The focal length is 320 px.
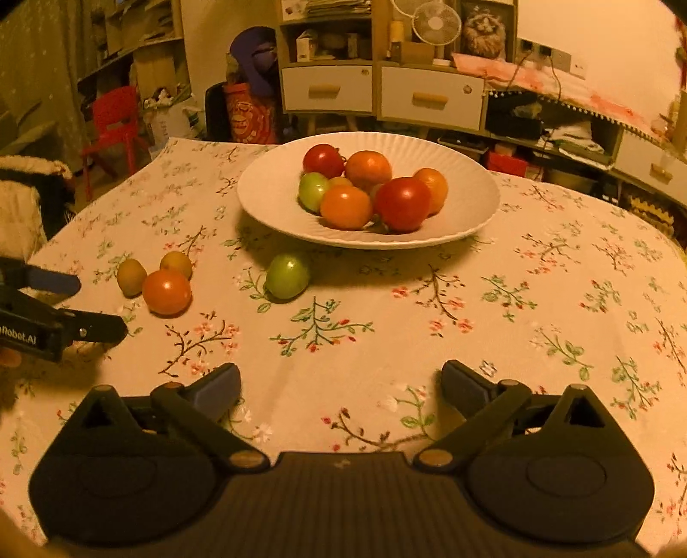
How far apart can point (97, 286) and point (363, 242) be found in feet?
0.749

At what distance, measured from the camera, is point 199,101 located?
1.394 m

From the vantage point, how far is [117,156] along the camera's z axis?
1.503 m

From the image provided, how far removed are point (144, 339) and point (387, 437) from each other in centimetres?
16.0

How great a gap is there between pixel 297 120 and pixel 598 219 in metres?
1.273

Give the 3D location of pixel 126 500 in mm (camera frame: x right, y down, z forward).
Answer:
(-35, 34, 35)

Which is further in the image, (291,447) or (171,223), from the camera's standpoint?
(171,223)

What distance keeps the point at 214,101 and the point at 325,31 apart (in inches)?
22.94

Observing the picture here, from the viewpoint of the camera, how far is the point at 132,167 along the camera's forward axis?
46.70 inches

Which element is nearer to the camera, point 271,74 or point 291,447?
point 291,447

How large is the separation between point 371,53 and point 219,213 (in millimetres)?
1081

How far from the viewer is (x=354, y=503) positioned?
0.042 metres

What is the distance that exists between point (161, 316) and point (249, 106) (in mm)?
1341

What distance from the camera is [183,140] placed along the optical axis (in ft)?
1.452

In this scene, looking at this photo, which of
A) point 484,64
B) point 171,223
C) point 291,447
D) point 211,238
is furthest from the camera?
point 484,64

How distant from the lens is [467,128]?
95.3 cm

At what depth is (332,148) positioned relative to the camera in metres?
0.260

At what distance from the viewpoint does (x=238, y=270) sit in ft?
0.727

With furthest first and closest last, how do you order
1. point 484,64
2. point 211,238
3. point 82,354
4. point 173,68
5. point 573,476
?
1. point 173,68
2. point 484,64
3. point 211,238
4. point 82,354
5. point 573,476

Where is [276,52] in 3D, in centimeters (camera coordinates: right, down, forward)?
(-26.2, -97.7, 101.4)

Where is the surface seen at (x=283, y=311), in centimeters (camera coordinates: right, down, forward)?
(-3.5, 1.2, 19.3)

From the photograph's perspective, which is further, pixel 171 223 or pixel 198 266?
pixel 171 223

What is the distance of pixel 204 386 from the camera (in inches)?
3.89
